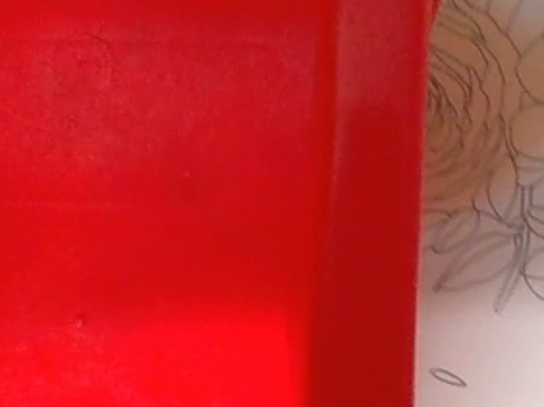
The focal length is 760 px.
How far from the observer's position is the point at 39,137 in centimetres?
14.9

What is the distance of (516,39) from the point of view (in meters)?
0.144

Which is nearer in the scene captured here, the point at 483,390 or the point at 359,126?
the point at 359,126

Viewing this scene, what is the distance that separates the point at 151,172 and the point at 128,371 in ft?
0.126

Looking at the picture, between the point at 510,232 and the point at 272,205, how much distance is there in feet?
0.151

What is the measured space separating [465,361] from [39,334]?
8.3 cm

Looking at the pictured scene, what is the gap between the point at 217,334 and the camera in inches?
5.69

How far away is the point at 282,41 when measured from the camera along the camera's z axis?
14.4 cm

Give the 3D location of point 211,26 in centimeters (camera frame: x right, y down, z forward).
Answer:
(-1.1, -3.3, 14.6)

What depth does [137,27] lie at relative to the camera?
148 mm

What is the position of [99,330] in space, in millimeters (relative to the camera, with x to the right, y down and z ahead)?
(-33, 25, 147)

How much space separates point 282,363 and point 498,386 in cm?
4.3

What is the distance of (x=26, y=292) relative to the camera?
0.489ft

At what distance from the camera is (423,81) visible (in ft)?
0.223

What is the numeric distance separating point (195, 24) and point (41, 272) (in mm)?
55

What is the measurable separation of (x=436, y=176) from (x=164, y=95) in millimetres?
54

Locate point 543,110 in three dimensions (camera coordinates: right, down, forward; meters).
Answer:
(0.052, -0.018, 0.142)

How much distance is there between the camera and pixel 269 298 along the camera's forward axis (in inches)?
5.65

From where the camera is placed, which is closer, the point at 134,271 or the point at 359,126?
the point at 359,126

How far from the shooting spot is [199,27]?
146mm

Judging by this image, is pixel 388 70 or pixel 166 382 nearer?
pixel 388 70
